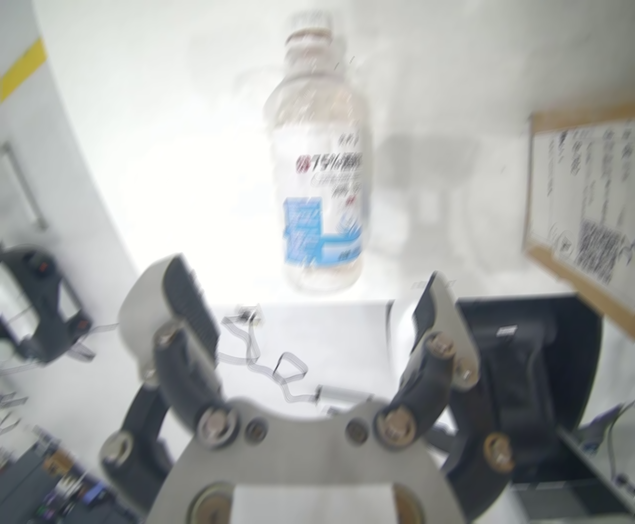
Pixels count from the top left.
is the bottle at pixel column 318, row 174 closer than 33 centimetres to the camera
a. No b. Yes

b. Yes

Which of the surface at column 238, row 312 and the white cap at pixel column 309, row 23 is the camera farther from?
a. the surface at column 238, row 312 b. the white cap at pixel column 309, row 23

a. the surface at column 238, row 312

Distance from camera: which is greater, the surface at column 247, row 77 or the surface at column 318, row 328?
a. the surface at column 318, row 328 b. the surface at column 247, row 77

a. the surface at column 318, row 328

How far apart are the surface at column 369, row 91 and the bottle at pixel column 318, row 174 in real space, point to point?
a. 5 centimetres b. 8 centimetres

b. 8 centimetres

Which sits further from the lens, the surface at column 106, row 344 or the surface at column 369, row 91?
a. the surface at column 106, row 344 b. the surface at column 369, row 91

a. the surface at column 106, row 344

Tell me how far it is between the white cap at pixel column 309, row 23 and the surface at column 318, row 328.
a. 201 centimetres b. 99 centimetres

b. 99 centimetres

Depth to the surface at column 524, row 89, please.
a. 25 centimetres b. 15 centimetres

b. 15 centimetres

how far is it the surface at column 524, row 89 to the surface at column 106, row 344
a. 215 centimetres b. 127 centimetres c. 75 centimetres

a. 215 centimetres

